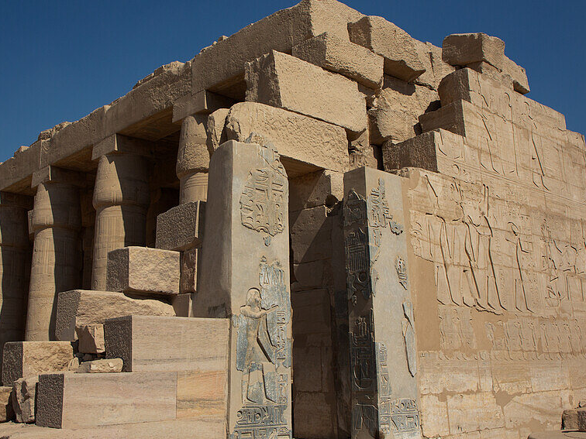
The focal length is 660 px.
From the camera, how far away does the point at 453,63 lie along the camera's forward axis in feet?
30.4

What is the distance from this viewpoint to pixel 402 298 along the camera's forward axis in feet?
20.4

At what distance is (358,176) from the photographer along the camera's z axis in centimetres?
624

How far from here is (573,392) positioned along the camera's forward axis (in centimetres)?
840

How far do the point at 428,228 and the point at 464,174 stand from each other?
44.6 inches

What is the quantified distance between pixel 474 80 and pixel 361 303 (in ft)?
12.3

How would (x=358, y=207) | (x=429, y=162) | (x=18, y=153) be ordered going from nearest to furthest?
(x=358, y=207)
(x=429, y=162)
(x=18, y=153)

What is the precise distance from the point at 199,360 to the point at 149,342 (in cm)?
41

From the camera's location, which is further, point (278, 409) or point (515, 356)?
point (515, 356)

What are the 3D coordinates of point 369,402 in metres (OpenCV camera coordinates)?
(0.65, 1.57, 5.69)

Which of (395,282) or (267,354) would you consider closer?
(267,354)

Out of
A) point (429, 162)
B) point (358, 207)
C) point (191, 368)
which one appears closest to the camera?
point (191, 368)

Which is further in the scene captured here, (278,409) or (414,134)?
(414,134)

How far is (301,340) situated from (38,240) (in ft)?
20.3

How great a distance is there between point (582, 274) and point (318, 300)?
4564 millimetres

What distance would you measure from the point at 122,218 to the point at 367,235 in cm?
470

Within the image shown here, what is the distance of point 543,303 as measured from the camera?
8328 millimetres

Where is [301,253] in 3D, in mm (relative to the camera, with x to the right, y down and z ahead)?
(84, 355, 6896)

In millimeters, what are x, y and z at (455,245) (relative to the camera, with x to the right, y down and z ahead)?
(1766, 276, 7207)

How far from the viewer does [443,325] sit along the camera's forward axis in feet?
22.2

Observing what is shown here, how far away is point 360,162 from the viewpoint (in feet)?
24.9

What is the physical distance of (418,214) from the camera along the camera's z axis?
22.4 ft

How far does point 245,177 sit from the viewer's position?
5292mm
